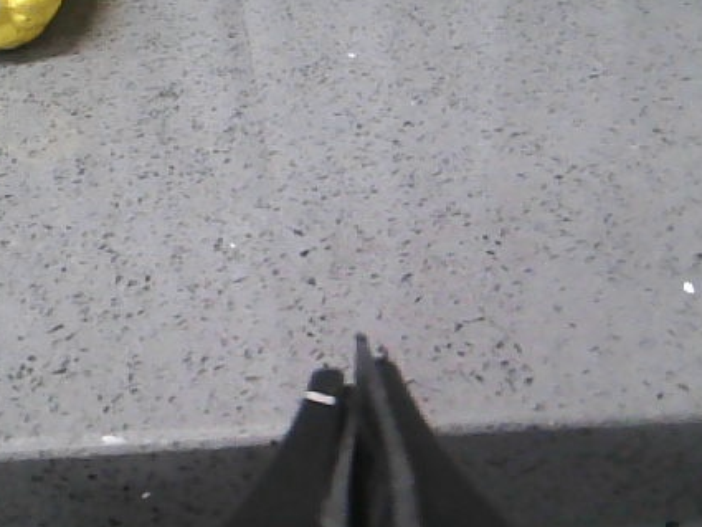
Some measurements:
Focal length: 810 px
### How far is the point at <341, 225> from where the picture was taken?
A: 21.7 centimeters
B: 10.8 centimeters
A

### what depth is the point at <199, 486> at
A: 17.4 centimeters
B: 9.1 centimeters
A

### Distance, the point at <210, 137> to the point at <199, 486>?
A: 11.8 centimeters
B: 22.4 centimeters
A

